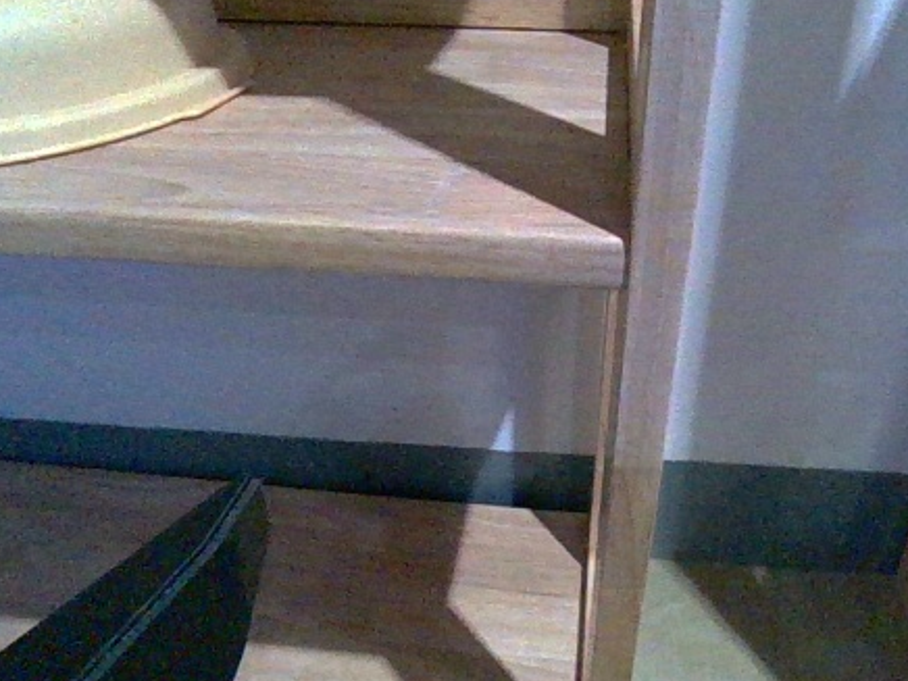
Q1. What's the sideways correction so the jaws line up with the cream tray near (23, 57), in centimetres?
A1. left by 17.3 centimetres

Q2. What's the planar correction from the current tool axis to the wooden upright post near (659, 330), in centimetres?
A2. right by 3.2 centimetres, down by 5.3 centimetres

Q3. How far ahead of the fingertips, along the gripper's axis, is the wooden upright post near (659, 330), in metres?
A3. 0.140 metres

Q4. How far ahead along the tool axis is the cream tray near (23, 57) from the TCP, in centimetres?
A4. 20.5 centimetres

